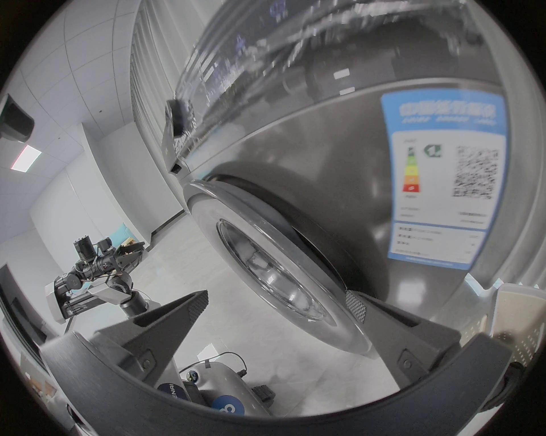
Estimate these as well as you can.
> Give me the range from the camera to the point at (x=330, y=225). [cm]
~12.1 centimeters
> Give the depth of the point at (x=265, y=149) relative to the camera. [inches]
~4.5 inches
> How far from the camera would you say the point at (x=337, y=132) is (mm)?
~72 millimeters
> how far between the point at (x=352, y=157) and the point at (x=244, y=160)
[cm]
~10.1 centimeters
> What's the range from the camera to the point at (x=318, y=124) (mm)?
~76 millimeters
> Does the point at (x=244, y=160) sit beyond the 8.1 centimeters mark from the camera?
yes
